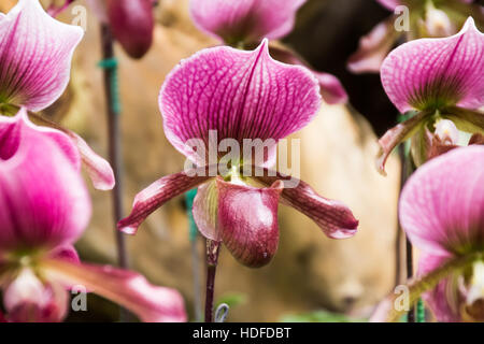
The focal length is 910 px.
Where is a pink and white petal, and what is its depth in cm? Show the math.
Position in the image: (237, 98)
Endpoints: (159, 104), (318, 89)
Span in pixels = sqrt((318 - 159)^2 + (104 - 89)^2) = 160 px
Physical span: about 6.8 cm
Distance from the camera = focal length * physical span / span in pixels = 910 * 6.8 / 160 = 38.7 cm
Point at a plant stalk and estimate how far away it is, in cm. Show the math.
Position in the image: (211, 275)
Endpoints: (208, 321), (213, 241)
Span in pixels = sqrt((213 - 208)^2 + (321 - 241)^2) = 80 px
Physical span: about 3.6 cm
Distance from the camera = focal length * physical span / span in pixels = 910 * 3.6 / 80 = 41.0 cm
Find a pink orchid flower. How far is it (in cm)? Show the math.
Position in the image: (239, 117)
Endpoints: (222, 46), (258, 266)
Span in pixels = sqrt((258 - 222)^2 + (266 - 46)^2) = 223 px
Physical span: about 9.4 cm
Distance from the camera = focal length * physical span / span in pixels = 910 * 9.4 / 223 = 38.4 cm
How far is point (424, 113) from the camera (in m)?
0.417
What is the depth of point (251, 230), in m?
0.371
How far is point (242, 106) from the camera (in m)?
0.389
